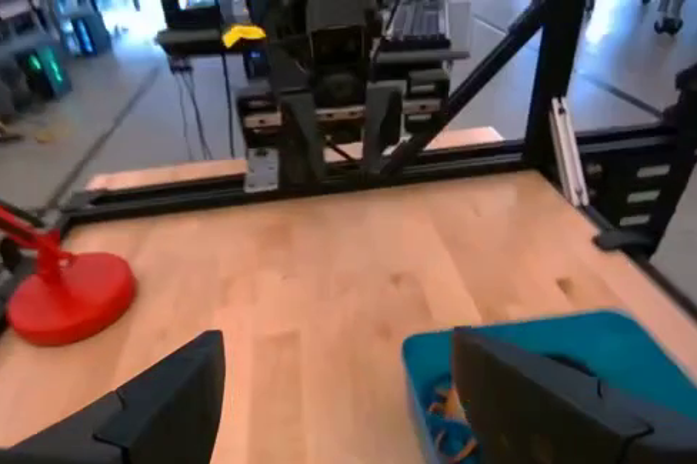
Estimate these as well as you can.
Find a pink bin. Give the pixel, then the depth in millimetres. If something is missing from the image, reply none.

none

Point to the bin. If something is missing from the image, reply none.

(646, 360)

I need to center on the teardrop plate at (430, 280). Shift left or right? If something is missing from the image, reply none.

none

